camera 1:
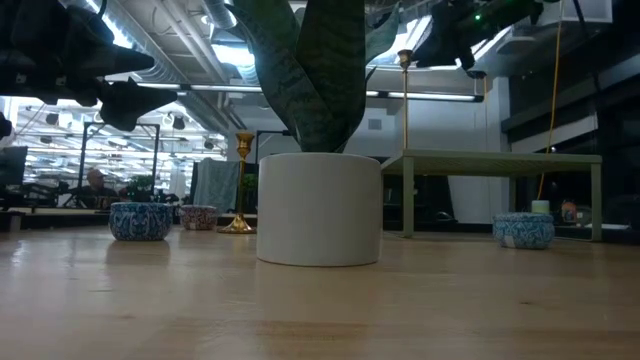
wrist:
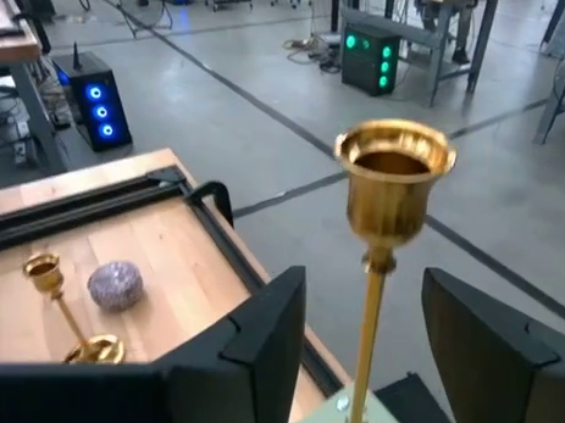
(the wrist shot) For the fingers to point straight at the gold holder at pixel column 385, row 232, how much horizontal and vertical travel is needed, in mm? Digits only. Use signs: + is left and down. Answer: [-5, -11]
